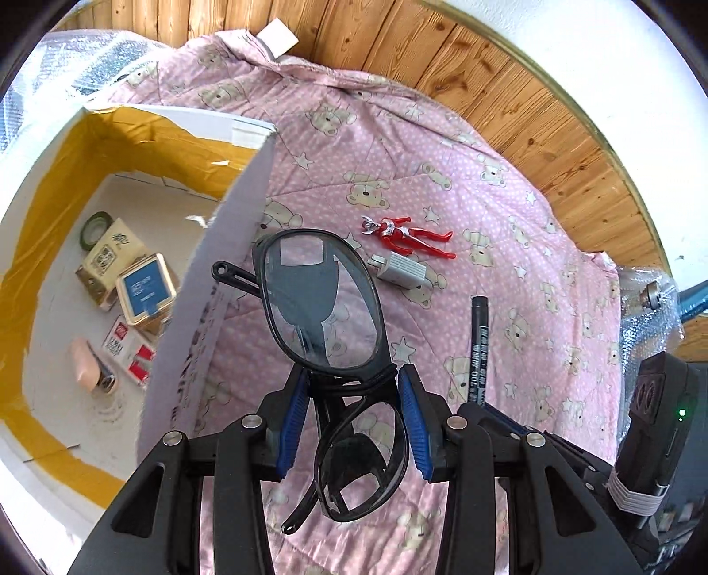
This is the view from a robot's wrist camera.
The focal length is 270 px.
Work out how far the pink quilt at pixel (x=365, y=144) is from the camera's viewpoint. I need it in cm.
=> 32.4 cm
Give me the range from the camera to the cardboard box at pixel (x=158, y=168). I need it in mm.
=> 202 mm
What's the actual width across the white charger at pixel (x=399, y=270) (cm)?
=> 3.1 cm
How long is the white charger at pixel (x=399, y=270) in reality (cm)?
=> 6.2 cm
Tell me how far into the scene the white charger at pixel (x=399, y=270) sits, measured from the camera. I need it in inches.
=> 10.6 in
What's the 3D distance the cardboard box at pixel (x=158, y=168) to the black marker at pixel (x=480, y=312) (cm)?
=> 33.1 cm
